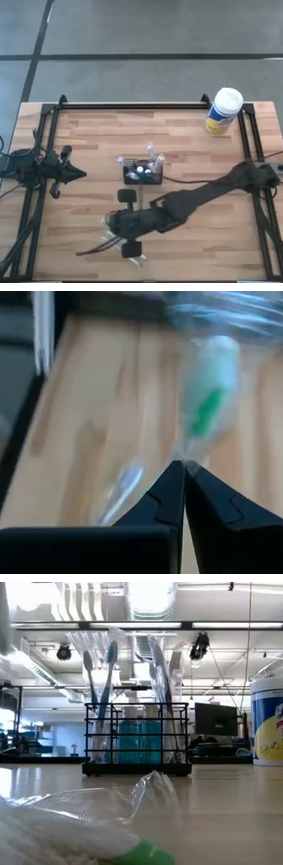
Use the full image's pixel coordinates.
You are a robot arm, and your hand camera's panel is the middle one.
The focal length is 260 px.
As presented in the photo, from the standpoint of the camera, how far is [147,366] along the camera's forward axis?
378 millimetres

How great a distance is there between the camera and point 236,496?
0.233 ft

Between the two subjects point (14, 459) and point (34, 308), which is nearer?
point (14, 459)

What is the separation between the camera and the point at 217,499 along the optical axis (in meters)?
0.069

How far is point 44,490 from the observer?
29.8cm

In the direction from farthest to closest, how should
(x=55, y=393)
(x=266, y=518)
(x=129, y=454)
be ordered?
(x=55, y=393)
(x=129, y=454)
(x=266, y=518)

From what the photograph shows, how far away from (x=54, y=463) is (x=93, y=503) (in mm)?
67

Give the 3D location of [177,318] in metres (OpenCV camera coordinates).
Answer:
(0.058, -0.182, 0.401)

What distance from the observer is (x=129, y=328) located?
40.7 centimetres

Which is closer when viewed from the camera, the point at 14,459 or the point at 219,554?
the point at 219,554

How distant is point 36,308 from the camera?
34.5 cm

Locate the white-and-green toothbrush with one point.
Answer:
(207, 391)

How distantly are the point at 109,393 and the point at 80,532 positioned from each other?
32.9cm

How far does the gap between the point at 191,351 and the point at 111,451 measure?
0.665ft

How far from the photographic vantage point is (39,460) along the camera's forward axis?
1.028ft

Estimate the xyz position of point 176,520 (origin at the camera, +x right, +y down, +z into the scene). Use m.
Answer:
(0.008, 0.021, 0.060)

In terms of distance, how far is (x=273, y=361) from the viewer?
390 mm

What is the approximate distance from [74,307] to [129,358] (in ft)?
0.388
